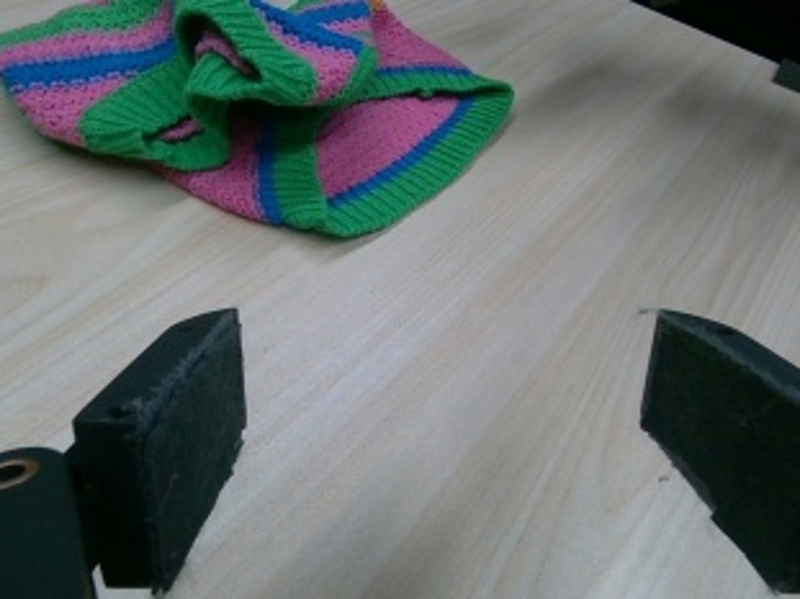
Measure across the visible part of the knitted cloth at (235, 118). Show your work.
True size ≈ 19.6 cm
Edges: (29, 118), (502, 118)
Size in the image = 502 - 29 = 473 px
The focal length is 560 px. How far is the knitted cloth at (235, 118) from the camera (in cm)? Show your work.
Depth = focal length × true size / size in the image = 560 × 19.6 / 473 = 23.2 cm
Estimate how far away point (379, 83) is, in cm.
26.4
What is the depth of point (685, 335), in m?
0.086
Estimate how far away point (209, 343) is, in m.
0.081
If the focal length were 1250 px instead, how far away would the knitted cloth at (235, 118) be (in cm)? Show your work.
Depth = focal length × true size / size in the image = 1250 × 19.6 / 473 = 51.8 cm
